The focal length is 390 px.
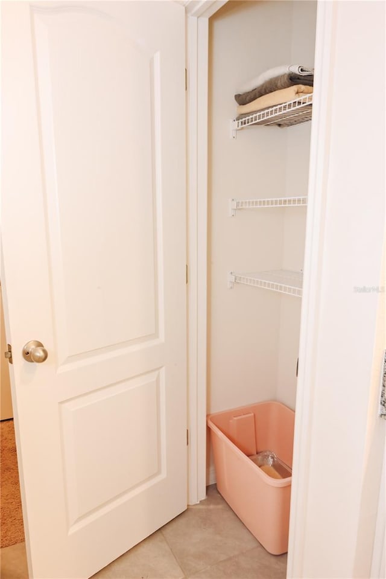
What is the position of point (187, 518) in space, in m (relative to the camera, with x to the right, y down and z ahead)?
(-0.02, 1.04, 1.79)

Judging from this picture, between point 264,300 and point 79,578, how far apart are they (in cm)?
138

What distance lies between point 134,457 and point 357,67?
4.83ft

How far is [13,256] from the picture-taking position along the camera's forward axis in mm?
1144

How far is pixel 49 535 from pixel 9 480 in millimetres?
852

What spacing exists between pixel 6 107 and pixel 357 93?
902 mm

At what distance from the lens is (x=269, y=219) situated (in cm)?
191

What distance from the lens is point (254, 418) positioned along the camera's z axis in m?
2.02

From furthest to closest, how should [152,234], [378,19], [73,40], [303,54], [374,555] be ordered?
[303,54] > [152,234] > [73,40] > [374,555] > [378,19]

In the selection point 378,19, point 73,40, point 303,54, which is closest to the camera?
point 378,19

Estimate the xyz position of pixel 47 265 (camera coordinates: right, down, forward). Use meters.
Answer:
(-0.45, -0.07, 1.22)

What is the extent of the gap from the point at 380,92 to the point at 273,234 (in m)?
1.12

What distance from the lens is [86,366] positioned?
4.46 ft

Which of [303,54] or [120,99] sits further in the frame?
[303,54]

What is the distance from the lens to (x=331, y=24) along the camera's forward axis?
0.90 meters

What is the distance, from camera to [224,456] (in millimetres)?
1801

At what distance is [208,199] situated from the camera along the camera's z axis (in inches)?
68.7

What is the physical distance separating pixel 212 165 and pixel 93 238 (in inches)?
27.6

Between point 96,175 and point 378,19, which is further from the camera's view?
point 96,175

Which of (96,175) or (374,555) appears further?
(96,175)

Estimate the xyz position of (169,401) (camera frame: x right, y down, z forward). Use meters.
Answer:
(-0.10, 0.47, 1.65)

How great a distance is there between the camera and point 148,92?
138 cm

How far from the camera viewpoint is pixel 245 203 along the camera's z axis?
5.88 feet
